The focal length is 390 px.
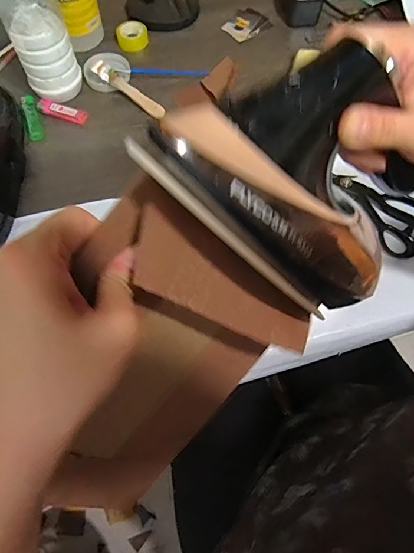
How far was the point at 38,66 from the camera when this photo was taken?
53.6 centimetres

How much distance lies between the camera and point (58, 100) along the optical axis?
0.588 metres

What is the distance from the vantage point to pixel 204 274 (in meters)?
0.227

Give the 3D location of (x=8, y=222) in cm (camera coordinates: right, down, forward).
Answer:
(-25.8, -7.1, 50.6)

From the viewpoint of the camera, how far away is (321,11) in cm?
67.4

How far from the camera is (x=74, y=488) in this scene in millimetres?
295

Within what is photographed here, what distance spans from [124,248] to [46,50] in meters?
0.451

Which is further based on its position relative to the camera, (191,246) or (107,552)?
(107,552)

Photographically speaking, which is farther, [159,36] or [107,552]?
[107,552]

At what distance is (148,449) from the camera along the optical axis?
308mm

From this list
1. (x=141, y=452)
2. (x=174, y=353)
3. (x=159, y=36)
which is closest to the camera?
(x=174, y=353)

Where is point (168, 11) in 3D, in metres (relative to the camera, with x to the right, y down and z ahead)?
(-0.067, -0.460, 0.675)

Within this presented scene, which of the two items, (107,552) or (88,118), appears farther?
(107,552)

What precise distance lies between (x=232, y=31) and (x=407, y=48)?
536 millimetres

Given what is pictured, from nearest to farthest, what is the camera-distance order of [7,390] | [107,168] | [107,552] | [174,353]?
[7,390] → [174,353] → [107,168] → [107,552]

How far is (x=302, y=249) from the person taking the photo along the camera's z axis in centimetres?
21.5

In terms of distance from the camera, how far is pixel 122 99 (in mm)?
596

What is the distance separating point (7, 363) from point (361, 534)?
222mm

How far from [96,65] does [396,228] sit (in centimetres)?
49.7

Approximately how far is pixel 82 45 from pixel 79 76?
0.162 metres

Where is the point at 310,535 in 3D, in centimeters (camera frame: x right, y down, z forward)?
(6.6, 16.5, 25.3)

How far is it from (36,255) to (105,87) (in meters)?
0.521

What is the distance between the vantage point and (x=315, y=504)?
28.4cm
